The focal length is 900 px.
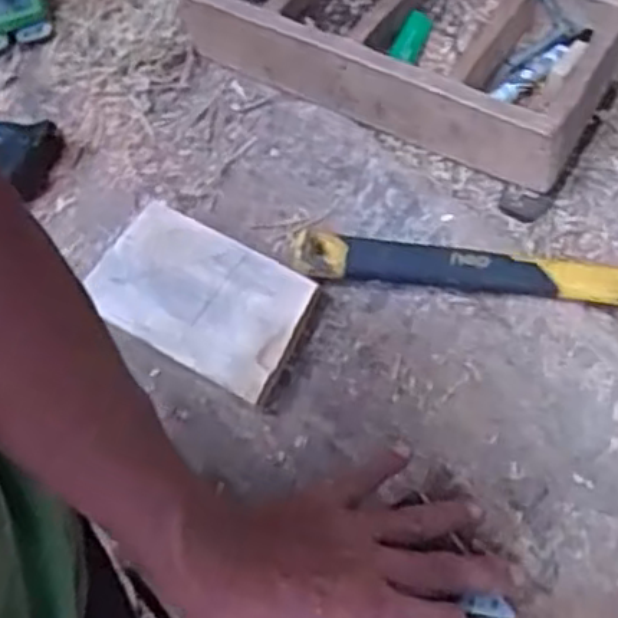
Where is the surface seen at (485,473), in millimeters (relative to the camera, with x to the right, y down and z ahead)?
(119, 107, 628)

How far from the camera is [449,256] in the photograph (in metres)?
0.681

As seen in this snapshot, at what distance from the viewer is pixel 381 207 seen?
2.431 ft

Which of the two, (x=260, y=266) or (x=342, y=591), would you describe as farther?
(x=260, y=266)

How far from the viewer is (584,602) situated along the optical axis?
0.582 meters

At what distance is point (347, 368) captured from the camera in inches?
26.85

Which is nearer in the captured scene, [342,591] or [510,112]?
[342,591]

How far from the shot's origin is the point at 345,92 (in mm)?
761

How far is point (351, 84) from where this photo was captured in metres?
0.744

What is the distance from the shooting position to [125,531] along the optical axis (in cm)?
46.0

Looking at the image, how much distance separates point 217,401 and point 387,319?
0.450ft

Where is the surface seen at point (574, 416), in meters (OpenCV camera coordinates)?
(0.184, 0.072, 0.634)

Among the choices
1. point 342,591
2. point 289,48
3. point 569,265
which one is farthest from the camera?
point 289,48

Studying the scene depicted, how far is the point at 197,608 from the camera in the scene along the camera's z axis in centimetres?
49.0

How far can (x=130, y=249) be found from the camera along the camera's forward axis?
0.735m

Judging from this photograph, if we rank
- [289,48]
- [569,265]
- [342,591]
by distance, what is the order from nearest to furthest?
[342,591] < [569,265] < [289,48]

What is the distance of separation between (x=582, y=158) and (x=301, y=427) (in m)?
0.322

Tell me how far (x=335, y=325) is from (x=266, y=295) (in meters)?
0.057

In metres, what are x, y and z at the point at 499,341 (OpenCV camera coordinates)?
(0.140, 0.023, 0.669)

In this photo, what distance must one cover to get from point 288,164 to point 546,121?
0.229 m

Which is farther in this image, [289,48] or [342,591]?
[289,48]

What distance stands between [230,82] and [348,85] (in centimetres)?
12.6

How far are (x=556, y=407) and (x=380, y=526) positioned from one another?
6.44 inches
